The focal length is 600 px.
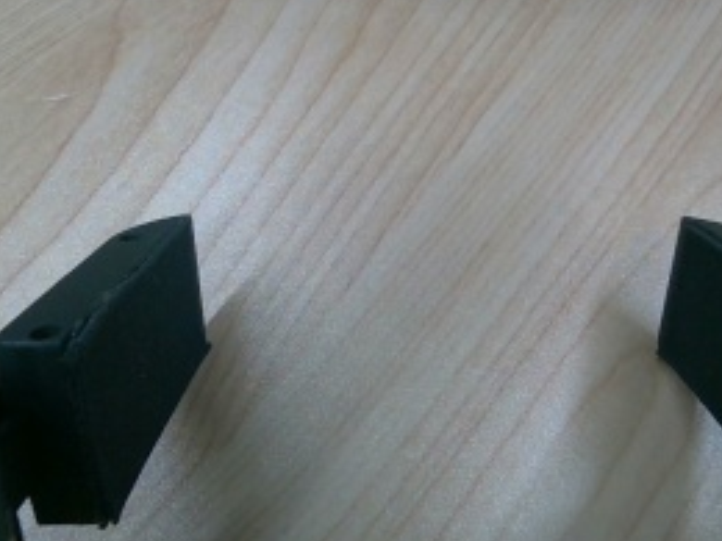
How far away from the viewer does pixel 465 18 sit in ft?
0.44

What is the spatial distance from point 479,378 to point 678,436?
0.03m

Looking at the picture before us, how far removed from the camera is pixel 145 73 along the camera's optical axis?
0.426 feet

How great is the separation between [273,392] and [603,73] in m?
0.10

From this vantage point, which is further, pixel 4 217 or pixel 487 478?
pixel 4 217

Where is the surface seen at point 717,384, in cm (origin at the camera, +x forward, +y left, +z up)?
(8.0, -4.9, -1.6)

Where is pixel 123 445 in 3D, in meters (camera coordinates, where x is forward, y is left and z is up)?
(0.073, 0.028, -0.021)

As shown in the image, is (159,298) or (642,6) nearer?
(159,298)

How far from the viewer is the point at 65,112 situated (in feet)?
0.41

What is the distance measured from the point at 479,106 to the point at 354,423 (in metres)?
0.07

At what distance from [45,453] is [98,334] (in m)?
0.01

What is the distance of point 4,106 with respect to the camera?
128 millimetres

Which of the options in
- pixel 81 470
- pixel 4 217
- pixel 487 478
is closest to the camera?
pixel 81 470

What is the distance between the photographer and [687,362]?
0.300 ft

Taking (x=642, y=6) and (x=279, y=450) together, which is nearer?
(x=279, y=450)

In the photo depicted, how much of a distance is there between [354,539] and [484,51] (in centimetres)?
10.1

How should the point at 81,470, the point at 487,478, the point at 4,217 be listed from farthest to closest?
the point at 4,217 > the point at 487,478 > the point at 81,470

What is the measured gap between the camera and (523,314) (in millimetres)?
105

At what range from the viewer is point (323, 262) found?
0.364 ft

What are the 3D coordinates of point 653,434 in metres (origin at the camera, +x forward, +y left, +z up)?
(0.095, -0.047, -0.026)

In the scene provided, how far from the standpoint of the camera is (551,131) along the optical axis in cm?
12.0

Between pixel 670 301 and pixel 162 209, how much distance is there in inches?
3.58

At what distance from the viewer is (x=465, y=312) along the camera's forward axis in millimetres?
106
